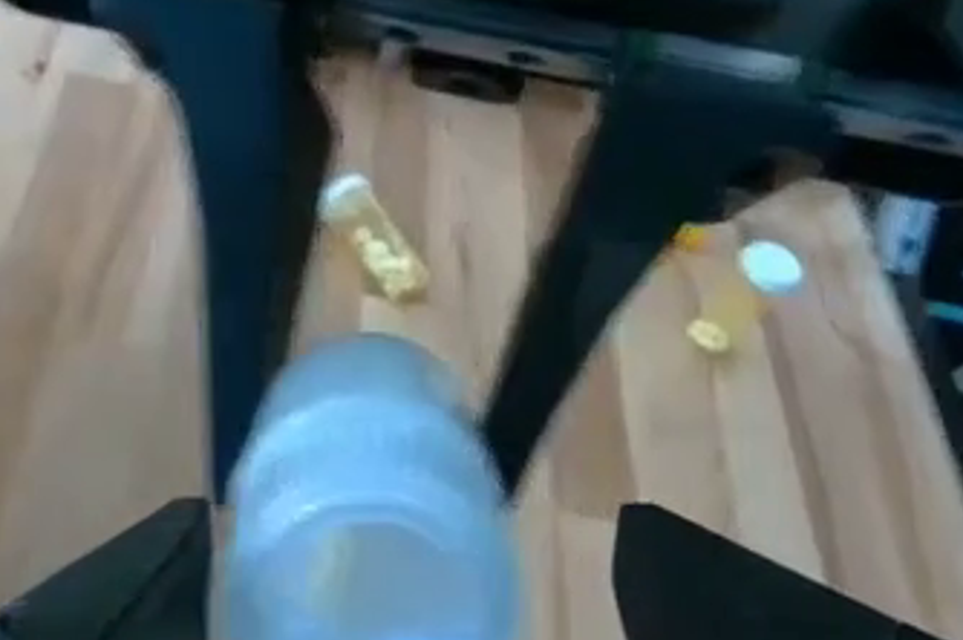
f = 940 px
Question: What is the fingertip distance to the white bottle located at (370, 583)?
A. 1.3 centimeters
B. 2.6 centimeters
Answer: A

